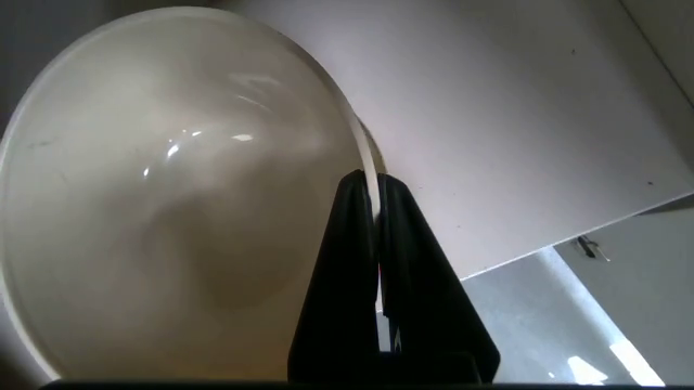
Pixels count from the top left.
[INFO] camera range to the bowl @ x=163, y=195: 18 cm.
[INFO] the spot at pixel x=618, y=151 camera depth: 19 cm.
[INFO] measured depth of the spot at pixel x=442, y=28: 23 cm.
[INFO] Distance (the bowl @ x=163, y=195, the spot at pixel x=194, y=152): 3 cm.
